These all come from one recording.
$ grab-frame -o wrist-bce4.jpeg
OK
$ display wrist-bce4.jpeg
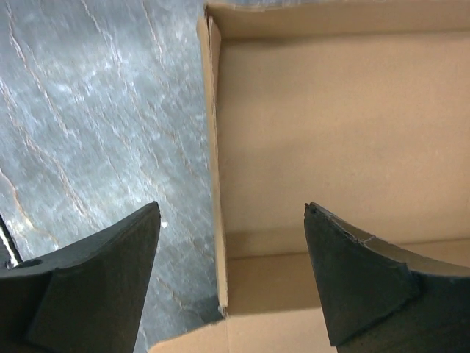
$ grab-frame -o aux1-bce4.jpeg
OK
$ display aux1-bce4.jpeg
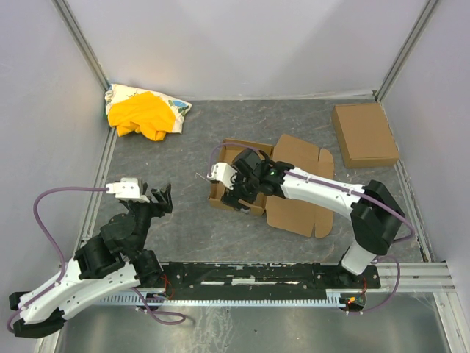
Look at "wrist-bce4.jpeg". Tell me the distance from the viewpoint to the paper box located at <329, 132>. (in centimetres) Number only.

22.9

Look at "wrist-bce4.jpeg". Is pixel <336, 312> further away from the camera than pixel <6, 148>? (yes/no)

no

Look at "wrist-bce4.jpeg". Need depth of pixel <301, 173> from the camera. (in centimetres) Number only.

23.6

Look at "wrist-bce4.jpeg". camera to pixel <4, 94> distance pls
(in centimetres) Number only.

20.6

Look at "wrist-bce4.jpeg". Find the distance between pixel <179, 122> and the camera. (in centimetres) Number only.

21.9

